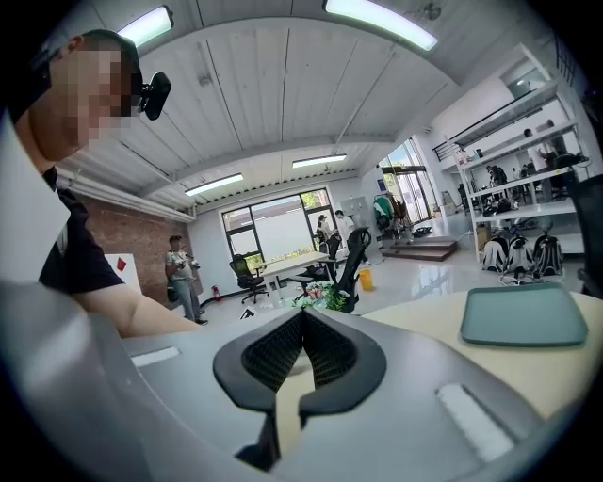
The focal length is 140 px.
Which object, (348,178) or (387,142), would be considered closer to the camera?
(387,142)

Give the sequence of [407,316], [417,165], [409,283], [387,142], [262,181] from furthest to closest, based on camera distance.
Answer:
[417,165]
[262,181]
[387,142]
[409,283]
[407,316]

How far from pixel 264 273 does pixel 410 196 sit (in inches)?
217.48

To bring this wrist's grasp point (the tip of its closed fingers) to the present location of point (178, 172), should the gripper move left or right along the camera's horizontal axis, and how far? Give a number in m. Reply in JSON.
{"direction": "left", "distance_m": 2.313}

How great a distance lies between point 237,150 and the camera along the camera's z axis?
217.4cm

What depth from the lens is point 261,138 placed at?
6.878 ft

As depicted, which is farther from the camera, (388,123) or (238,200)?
(238,200)

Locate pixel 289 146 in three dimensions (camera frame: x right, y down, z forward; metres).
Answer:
(-0.248, -1.670, 2.330)

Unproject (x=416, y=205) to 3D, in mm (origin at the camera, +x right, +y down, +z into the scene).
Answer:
(4231, -1203, 4428)

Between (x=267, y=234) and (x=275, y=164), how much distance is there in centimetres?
217.9

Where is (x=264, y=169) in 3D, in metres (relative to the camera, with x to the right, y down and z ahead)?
(-0.941, -1.641, 3.182)

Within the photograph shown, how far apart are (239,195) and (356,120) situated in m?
3.60

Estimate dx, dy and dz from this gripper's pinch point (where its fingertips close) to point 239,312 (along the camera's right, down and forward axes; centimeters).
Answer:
(-135.2, 153.6, 259.4)

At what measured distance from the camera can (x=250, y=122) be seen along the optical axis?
5.503 ft

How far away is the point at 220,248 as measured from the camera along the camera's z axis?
13.176 feet

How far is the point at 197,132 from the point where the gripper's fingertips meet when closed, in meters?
2.52

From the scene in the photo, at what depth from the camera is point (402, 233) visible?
422.3 cm

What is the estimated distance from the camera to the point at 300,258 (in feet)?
8.09

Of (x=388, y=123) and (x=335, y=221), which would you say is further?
(x=335, y=221)

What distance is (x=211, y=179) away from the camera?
277.4cm

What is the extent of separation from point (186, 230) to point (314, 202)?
13.702 ft

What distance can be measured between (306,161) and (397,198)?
3.69 meters

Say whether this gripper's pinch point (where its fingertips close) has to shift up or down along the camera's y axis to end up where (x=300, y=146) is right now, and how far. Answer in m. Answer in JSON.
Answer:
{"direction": "up", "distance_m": 1.741}

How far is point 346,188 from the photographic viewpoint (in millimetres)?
4522

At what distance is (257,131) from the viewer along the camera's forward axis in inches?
74.72

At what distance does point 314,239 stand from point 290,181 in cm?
200.0

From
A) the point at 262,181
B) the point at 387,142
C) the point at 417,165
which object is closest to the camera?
the point at 387,142
